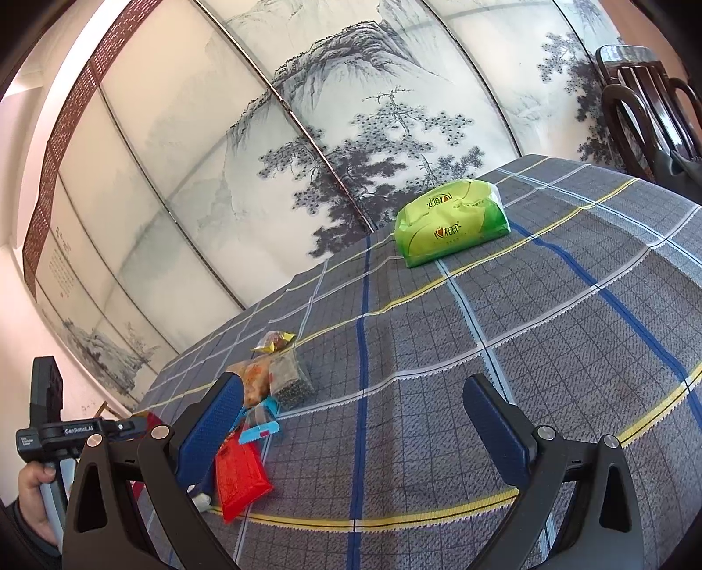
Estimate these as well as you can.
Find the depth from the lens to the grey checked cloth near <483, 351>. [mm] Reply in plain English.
The depth of the grey checked cloth near <483, 351> is 173 mm.
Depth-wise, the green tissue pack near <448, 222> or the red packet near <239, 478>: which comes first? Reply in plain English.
Comparing the green tissue pack near <448, 222> and the red packet near <239, 478>, the smaller distance from the camera belongs to the red packet.
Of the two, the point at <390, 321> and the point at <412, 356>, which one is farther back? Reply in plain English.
Between the point at <390, 321> and the point at <412, 356>, the greater distance from the camera belongs to the point at <390, 321>.
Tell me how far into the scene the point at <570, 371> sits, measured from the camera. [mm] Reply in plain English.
The depth of the point at <570, 371> is 117 mm.
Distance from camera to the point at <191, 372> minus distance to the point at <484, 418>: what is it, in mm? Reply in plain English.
The additional distance from the camera to the point at <191, 372>, beyond the point at <484, 418>, is 450 mm.
